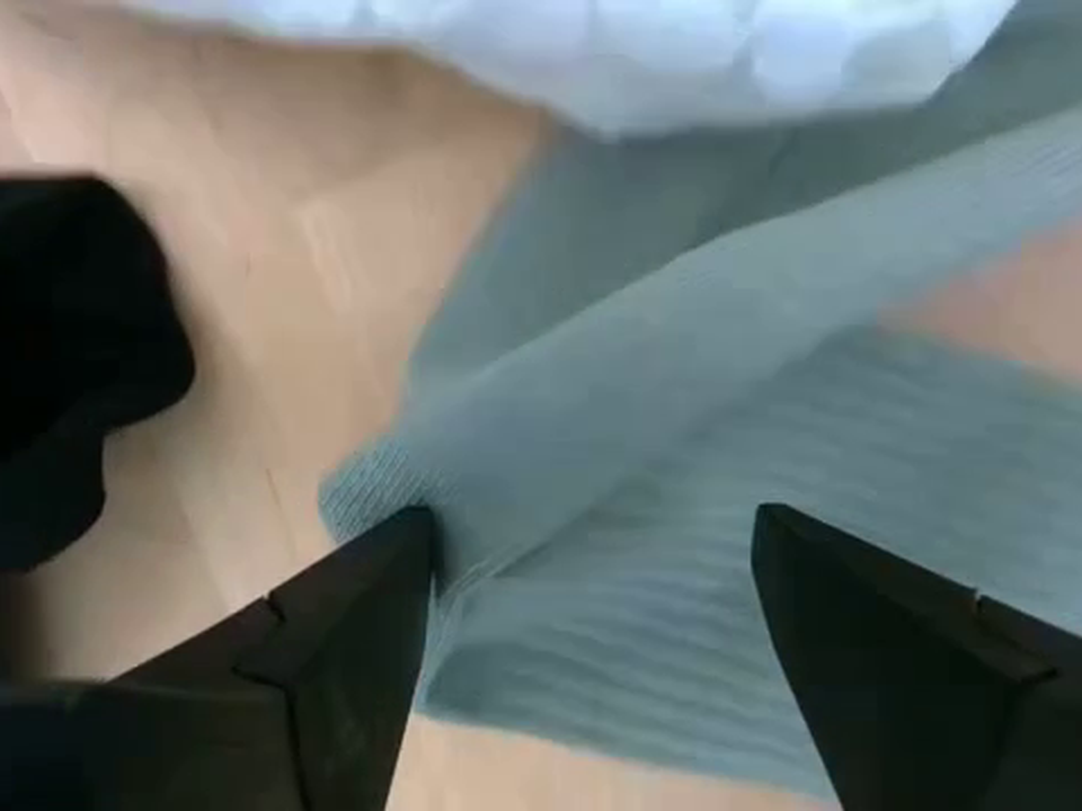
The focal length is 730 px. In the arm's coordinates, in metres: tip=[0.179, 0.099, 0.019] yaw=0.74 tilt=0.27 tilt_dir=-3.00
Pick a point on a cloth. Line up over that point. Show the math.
Cloth: pixel (663, 381)
Spot straight below the gripper: (600, 504)
Offset right in the image: about 0.009 m
Offset up in the image: about 0.022 m
Image right, in the arm's axes = (cos(yaw), sin(yaw)) = (cos(0.74), sin(0.74)) = (0.738, 0.674)
Image up, in the arm's axes = (-sin(yaw), cos(yaw)) = (-0.674, 0.738)
Move = offset right * image right + offset up * image up = 0.009 * (0.738, 0.674) + 0.022 * (-0.674, 0.738) = (-0.008, 0.022) m
Goal = tip + move = (0.179, 0.099) + (-0.008, 0.022) = (0.171, 0.121) m
Distance to move = sqrt((-0.008)^2 + 0.022^2) = 0.023 m
Lined up before moving (within 0.02 m)? 0.023 >= 0.02, so no
